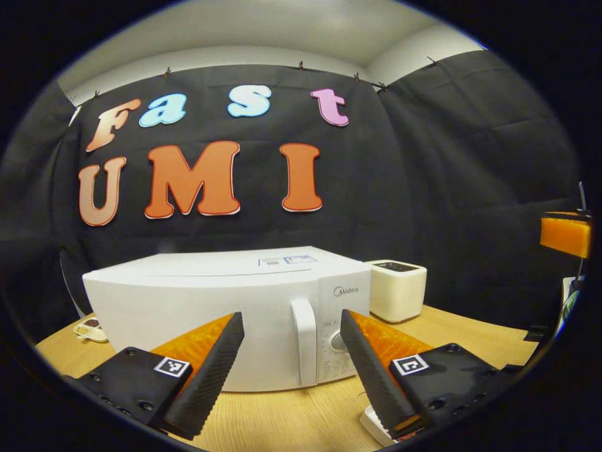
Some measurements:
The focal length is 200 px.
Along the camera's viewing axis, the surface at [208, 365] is 7.4 centimetres out.
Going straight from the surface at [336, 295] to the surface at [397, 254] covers 74.0 centimetres.
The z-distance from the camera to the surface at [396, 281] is 43.8 centimetres.
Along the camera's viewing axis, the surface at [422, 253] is 69.6 centimetres out.
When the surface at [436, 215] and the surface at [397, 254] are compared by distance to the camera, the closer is the surface at [436, 215].
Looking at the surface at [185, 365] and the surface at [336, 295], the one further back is the surface at [336, 295].
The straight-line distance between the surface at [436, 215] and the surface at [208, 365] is 84.0 centimetres.
